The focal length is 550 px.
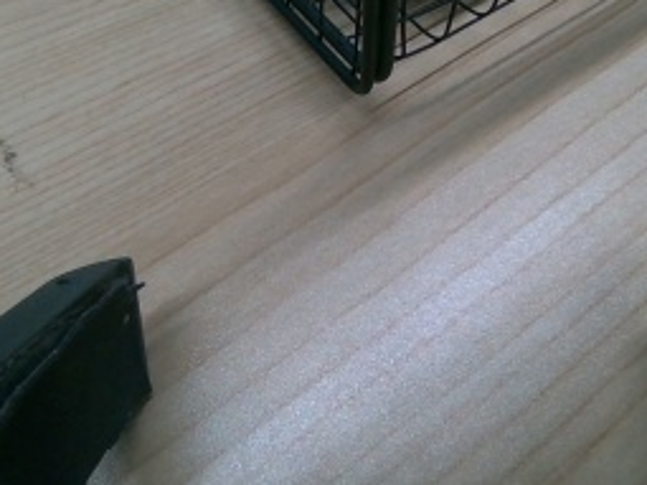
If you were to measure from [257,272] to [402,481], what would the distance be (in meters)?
0.05

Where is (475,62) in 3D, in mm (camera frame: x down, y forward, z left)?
(-43, 130, -36)

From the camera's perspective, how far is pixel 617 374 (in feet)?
0.31

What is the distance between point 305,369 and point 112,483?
0.04 m

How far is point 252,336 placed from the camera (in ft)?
0.34

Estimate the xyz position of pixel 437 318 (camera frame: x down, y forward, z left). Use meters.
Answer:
(0.014, 0.102, -0.021)

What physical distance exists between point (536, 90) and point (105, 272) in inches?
3.96

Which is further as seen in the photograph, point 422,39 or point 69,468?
point 422,39

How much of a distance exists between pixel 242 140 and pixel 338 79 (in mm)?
27

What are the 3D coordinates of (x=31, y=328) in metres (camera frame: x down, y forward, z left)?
(0.010, 0.065, 0.034)

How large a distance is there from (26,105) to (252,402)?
89 mm

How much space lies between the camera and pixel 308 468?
9.1cm

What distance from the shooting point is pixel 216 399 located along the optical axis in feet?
0.32

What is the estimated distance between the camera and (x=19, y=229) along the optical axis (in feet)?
0.38

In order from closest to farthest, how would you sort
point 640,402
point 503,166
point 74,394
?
1. point 74,394
2. point 640,402
3. point 503,166

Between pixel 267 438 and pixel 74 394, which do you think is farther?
pixel 267 438

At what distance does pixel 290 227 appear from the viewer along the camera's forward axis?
113mm

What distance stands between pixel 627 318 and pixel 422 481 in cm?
4.9

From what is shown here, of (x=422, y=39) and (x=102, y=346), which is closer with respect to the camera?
(x=102, y=346)

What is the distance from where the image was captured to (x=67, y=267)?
4.38 inches

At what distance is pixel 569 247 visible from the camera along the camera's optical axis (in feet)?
0.35

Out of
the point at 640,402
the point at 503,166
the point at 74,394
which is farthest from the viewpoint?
the point at 503,166

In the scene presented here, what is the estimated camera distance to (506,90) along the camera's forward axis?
0.412 ft
